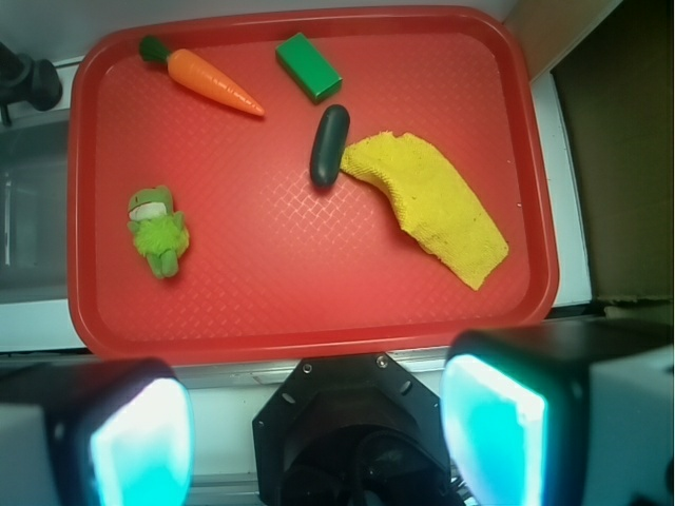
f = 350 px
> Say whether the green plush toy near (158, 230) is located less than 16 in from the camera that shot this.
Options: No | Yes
Yes
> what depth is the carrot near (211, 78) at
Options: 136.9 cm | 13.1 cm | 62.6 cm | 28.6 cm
28.6 cm
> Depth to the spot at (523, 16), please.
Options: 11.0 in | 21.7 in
11.0 in
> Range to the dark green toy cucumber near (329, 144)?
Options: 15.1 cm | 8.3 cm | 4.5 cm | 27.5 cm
27.5 cm
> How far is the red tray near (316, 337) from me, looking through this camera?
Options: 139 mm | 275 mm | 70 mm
275 mm
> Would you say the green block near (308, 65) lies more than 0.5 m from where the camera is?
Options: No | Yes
No
